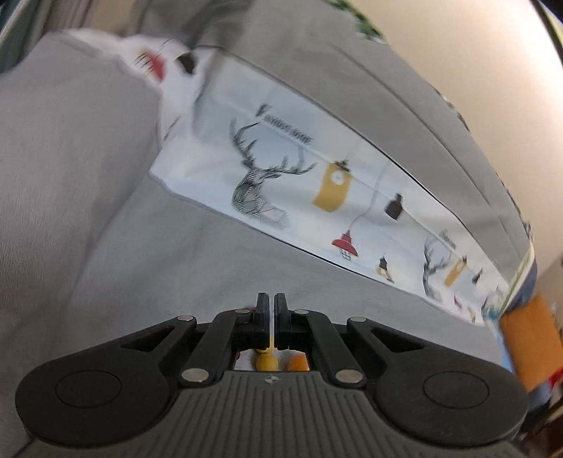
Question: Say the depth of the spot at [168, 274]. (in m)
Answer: 0.308m

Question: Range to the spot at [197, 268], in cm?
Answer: 34.0cm

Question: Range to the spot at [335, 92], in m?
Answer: 0.462m

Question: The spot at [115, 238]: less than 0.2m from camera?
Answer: nope

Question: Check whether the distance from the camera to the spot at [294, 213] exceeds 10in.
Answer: yep

